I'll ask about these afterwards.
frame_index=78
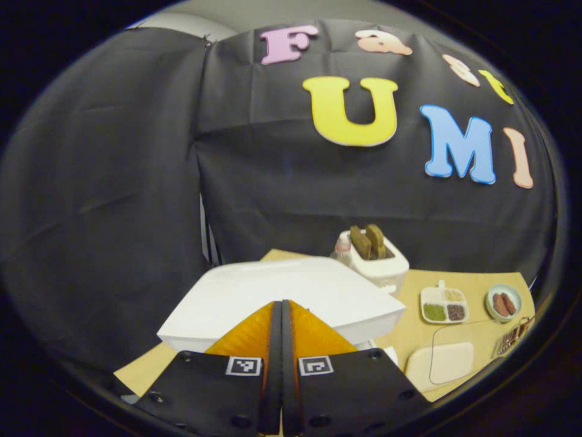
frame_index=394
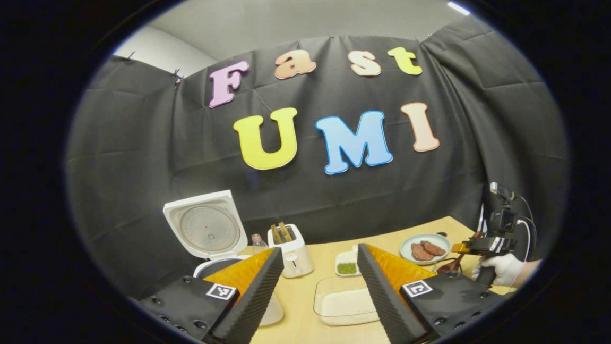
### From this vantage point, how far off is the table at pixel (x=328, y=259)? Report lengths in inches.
26.2 in

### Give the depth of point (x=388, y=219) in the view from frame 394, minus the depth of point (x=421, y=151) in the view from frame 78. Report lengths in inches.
11.6 in

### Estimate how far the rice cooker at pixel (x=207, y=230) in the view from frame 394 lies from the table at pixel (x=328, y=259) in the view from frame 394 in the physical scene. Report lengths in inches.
20.6 in

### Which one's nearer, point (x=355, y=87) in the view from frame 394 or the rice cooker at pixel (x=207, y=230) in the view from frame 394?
The rice cooker at pixel (x=207, y=230) in the view from frame 394

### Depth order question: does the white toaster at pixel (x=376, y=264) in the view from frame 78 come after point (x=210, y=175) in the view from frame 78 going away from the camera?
No

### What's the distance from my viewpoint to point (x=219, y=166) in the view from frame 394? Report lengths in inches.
35.9 in

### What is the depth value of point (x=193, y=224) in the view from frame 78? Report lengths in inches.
31.1 in

